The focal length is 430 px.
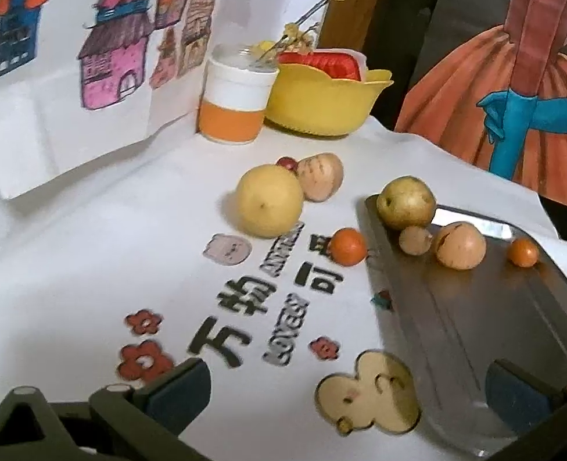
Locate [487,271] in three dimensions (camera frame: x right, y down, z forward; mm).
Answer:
(188, 37, 367)

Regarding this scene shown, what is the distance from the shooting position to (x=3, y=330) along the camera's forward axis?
0.203 m

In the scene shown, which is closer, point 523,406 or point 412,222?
point 523,406

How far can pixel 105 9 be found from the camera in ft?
0.866

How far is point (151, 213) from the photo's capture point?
340mm

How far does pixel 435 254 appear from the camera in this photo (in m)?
0.367

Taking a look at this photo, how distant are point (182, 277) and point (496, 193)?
1.579 ft

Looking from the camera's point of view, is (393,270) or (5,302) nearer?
(5,302)

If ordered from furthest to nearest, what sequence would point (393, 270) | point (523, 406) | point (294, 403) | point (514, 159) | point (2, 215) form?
point (514, 159) → point (393, 270) → point (2, 215) → point (294, 403) → point (523, 406)

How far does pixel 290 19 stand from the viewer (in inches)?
26.96

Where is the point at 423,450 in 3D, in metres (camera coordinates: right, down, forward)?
(0.070, 0.115, 0.195)

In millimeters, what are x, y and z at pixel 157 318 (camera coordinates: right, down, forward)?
(-75, 50, 244)

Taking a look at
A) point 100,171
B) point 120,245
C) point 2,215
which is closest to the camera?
point 2,215

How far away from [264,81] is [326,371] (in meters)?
0.347

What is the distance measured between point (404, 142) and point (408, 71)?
0.296 meters

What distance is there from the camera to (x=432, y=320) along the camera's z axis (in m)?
0.294

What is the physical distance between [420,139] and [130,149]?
49.0cm

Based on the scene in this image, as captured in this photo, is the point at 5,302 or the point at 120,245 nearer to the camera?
the point at 5,302

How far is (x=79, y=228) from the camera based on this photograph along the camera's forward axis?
300 millimetres

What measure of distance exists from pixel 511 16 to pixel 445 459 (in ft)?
2.957

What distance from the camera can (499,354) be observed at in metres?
0.272

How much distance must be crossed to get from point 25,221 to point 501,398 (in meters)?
0.306

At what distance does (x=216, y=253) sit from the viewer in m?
0.315
